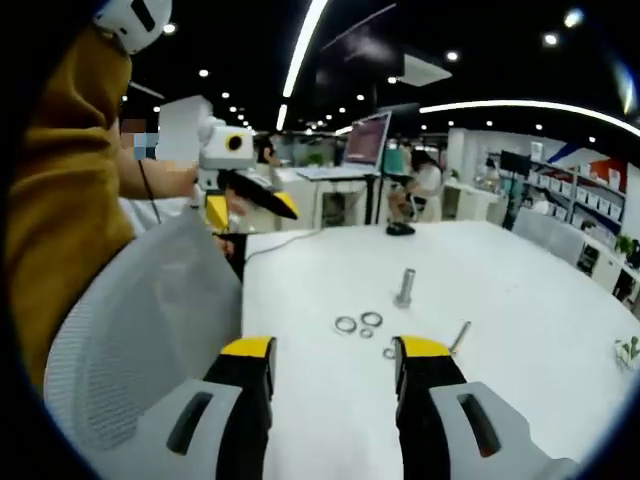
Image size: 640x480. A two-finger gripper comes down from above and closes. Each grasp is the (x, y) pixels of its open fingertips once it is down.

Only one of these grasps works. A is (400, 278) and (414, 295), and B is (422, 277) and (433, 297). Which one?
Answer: A

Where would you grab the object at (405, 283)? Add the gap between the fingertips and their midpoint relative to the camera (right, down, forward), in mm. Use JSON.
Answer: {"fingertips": [[392, 285], [419, 287]], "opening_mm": 51, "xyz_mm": [136, 73, 343]}

